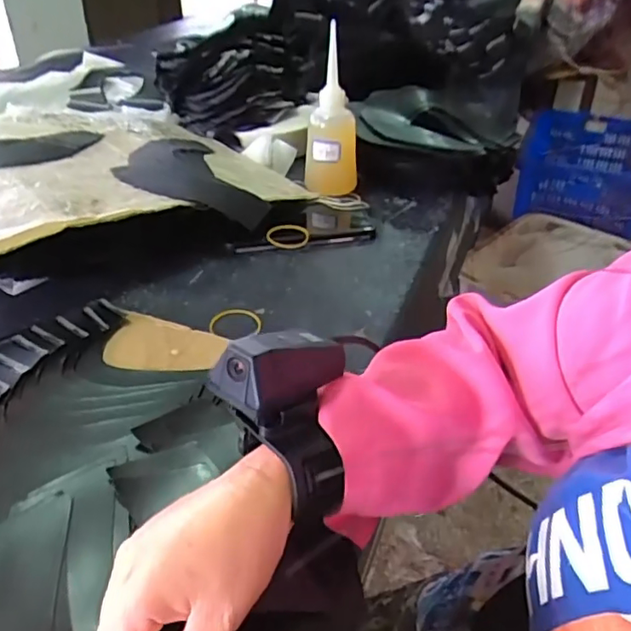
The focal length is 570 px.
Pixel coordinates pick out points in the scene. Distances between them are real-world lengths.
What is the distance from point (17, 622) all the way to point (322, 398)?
0.182 m

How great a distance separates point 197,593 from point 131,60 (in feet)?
4.879

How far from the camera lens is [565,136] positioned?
239.7 cm

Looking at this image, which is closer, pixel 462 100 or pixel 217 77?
pixel 217 77

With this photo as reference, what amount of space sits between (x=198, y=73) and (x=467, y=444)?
27.14 inches

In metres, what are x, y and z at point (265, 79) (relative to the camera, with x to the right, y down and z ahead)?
(-0.071, -0.332, 0.792)

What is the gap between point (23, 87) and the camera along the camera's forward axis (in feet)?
3.392

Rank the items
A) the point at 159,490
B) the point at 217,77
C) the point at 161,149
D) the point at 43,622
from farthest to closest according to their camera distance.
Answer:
the point at 217,77, the point at 161,149, the point at 159,490, the point at 43,622

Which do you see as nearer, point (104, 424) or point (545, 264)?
point (104, 424)

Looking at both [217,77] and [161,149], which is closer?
[161,149]

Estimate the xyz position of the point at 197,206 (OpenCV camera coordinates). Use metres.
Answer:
(-0.114, -0.106, 0.547)

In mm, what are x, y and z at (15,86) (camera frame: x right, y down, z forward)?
(-552, -422, 1026)

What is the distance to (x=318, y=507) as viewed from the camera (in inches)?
10.36

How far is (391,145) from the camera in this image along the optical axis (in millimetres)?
692

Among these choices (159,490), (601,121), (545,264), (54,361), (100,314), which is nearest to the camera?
(159,490)

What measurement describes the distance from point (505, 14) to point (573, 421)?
1.008 metres

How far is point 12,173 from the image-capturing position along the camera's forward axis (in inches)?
21.27

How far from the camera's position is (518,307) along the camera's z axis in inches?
12.85

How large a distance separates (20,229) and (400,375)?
0.340 meters

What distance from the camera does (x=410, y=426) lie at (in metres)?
0.297

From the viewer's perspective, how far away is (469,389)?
0.313 meters

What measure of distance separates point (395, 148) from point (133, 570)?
573mm

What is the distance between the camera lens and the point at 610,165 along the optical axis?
88.10 inches
